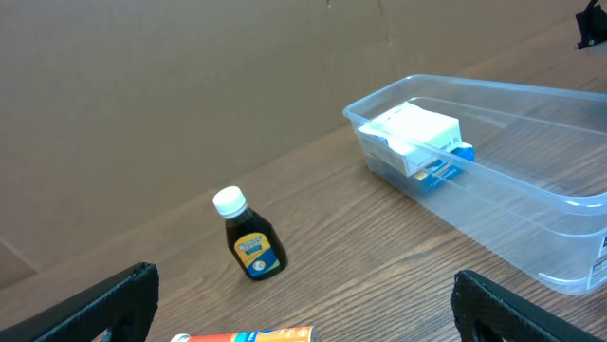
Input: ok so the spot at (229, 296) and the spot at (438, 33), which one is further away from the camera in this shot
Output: the spot at (438, 33)
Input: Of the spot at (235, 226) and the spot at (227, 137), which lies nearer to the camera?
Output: the spot at (235, 226)
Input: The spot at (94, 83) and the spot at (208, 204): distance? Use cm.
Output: 26.8 cm
